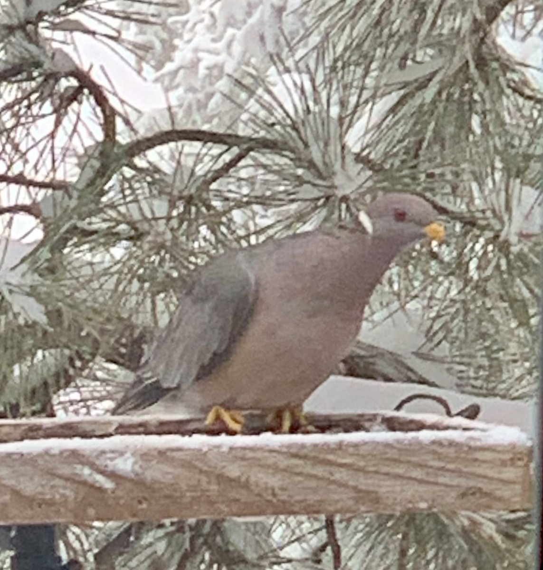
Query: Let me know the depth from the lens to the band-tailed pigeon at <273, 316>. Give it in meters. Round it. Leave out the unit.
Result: 1.26
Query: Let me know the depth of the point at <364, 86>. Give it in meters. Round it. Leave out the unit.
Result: 1.28
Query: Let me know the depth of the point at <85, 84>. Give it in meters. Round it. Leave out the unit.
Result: 1.25
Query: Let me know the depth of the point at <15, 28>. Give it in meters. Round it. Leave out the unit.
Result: 1.24
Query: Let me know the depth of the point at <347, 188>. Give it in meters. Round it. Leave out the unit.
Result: 1.27
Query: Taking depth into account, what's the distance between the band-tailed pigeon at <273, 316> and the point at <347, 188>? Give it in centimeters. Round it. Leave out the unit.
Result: 13
